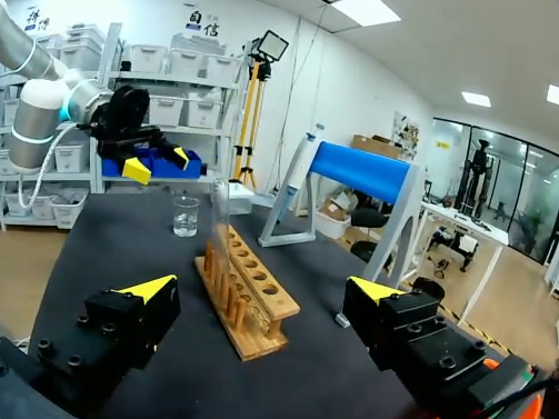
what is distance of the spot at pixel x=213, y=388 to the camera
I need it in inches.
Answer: About 8.1 in
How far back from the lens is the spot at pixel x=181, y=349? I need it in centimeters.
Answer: About 24.9 cm
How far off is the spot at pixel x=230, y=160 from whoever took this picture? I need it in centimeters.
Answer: About 201.8 cm
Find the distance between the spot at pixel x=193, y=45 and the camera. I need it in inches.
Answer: About 72.5 in
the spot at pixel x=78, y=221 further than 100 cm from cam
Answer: No
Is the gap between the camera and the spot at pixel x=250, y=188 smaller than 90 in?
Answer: No
